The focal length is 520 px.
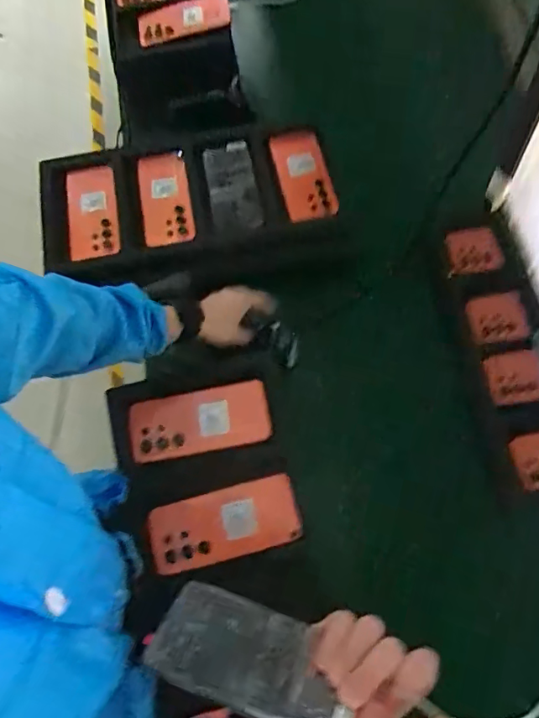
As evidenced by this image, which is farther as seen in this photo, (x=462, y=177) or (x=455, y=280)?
(x=462, y=177)

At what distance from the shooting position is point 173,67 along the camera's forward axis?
958 mm

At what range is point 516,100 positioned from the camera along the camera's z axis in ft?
3.61

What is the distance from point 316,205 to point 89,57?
5.456 ft

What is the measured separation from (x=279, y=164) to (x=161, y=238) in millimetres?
235

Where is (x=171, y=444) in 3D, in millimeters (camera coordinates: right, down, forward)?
(-122, 106, 645)

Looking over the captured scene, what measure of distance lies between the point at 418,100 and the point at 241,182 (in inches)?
23.62

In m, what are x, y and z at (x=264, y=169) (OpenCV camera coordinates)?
(-0.008, -0.322, 0.877)

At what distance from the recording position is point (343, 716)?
36.5cm

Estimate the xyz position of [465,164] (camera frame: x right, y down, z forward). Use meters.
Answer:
(0.465, -0.461, 1.228)

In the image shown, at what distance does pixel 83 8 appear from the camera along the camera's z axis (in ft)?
6.64

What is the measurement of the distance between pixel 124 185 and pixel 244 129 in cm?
22.9

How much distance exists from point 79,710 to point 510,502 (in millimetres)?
651

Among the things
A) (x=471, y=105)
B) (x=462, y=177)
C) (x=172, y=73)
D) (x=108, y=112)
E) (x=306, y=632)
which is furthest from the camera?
(x=108, y=112)

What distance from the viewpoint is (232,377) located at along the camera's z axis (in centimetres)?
68.3

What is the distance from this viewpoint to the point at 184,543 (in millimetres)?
605

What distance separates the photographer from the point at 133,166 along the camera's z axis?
86.3cm

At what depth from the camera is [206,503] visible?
2.039 ft

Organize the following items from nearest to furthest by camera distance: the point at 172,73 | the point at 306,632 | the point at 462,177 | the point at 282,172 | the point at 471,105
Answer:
1. the point at 306,632
2. the point at 282,172
3. the point at 172,73
4. the point at 471,105
5. the point at 462,177

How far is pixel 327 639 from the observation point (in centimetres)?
41.2

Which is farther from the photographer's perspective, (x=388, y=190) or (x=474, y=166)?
(x=388, y=190)

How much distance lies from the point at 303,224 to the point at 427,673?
66.0cm

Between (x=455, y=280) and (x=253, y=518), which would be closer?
(x=253, y=518)
